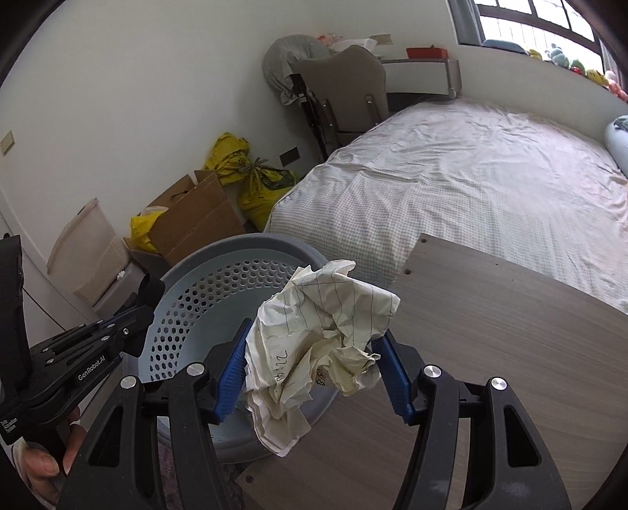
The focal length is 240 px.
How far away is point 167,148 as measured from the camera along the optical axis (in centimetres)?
95.4

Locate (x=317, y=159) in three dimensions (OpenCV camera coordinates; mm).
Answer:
(26, -800, 1755)

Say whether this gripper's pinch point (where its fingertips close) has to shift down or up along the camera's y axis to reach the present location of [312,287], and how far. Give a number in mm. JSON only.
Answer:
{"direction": "up", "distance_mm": 26}

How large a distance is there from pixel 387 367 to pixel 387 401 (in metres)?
0.099

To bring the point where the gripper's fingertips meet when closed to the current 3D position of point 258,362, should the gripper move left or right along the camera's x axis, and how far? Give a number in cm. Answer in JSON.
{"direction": "left", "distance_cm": 2.5}

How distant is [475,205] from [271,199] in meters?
1.027

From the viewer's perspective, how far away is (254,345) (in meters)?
0.098

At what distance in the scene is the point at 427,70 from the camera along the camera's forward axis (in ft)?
2.672

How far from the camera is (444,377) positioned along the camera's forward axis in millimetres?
66

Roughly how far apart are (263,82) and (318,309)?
5.258 ft

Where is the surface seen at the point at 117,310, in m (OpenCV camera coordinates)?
(-0.782, 0.189, 0.708)

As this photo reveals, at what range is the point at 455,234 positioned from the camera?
0.362 m

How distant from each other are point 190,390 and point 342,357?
0.060 m

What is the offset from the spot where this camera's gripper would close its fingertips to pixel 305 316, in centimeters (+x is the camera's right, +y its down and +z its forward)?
(-0.5, -1.3, -2.4)

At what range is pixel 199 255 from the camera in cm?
30.5

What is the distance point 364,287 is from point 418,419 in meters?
0.057

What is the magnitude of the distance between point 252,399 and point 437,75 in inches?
54.07

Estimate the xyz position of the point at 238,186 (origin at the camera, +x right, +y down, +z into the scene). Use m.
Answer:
(-0.432, -0.439, 1.286)

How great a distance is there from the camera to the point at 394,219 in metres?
0.421

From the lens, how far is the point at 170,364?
269 millimetres

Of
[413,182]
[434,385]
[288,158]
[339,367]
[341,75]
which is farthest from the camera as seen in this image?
[288,158]

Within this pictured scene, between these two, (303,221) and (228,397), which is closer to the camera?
(228,397)

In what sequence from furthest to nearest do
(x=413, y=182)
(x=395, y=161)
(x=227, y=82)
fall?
(x=227, y=82) > (x=395, y=161) > (x=413, y=182)

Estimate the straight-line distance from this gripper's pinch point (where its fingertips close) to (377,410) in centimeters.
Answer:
9.0

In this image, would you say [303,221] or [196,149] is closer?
[303,221]

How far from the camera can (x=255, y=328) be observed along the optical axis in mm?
103

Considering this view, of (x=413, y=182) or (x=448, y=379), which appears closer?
(x=448, y=379)
